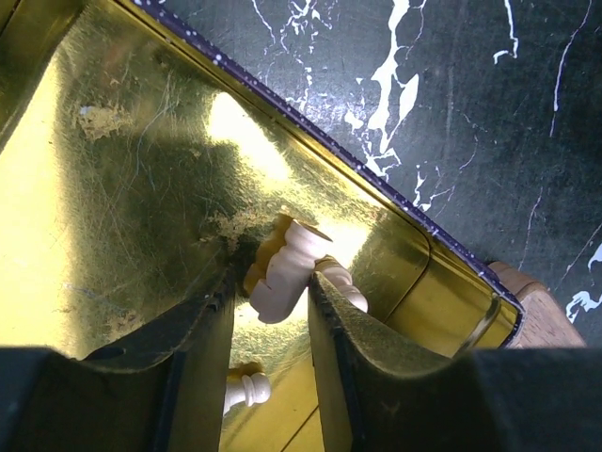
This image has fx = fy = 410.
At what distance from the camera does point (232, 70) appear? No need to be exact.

around 86 mm

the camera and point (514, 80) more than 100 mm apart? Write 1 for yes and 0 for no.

1

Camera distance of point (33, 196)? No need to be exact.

around 124 mm

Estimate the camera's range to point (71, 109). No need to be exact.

around 120 mm

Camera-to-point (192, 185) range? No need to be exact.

around 138 mm

